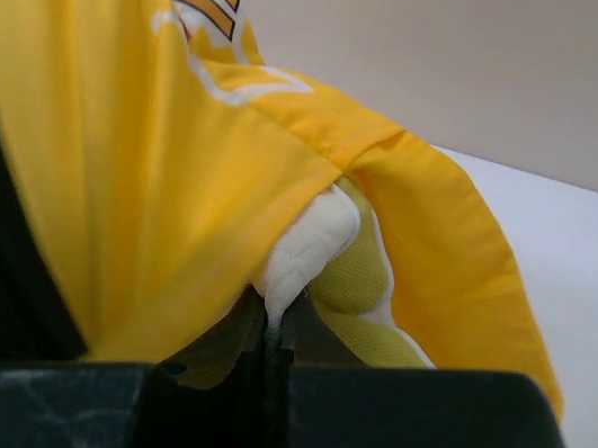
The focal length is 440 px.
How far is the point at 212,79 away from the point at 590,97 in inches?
15.06

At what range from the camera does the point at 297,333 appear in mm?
94

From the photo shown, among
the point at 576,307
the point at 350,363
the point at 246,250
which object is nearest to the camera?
the point at 350,363

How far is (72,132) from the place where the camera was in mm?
145

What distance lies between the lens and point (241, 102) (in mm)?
145

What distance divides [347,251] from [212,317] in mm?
45

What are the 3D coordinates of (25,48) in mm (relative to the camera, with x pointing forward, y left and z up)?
(143, 90, 57)

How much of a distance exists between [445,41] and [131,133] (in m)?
0.39

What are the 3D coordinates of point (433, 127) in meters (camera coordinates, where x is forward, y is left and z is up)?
(0.531, -0.160, 0.115)

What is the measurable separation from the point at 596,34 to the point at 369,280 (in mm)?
353

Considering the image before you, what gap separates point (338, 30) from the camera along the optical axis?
0.53 m

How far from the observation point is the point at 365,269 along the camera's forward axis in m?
0.14

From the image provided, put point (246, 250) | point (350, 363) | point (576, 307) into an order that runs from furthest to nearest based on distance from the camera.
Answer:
point (576, 307)
point (246, 250)
point (350, 363)

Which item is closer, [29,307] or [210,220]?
[29,307]

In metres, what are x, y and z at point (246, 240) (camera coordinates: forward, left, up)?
(0.127, 0.015, -0.005)

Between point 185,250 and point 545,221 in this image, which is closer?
point 185,250

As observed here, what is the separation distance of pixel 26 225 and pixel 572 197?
495 millimetres

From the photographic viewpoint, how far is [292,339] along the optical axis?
9.0cm

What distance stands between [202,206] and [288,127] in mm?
37

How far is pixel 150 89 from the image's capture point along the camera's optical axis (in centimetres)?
15.0

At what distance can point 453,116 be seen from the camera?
50.3cm

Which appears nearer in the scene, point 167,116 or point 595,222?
point 167,116

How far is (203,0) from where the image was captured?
15.4cm
